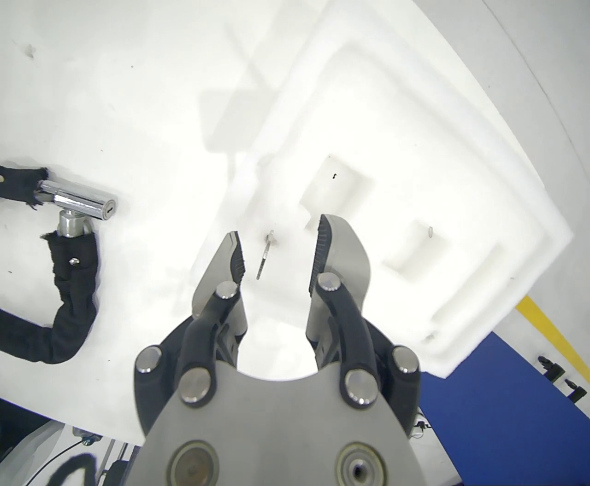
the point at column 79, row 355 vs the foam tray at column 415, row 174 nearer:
foam tray at column 415, row 174
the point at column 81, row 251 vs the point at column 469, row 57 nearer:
point at column 81, row 251
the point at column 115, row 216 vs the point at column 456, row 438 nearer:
point at column 115, row 216
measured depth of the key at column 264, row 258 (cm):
16.1
